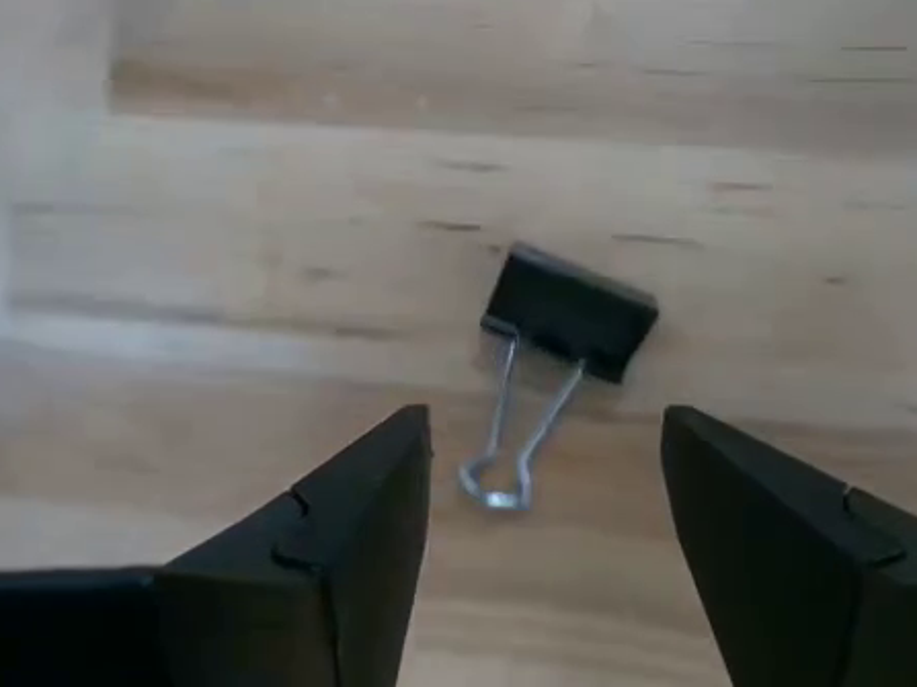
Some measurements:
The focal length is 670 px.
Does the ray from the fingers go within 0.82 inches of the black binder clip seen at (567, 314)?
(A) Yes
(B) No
A
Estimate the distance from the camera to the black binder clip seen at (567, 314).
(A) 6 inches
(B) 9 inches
A
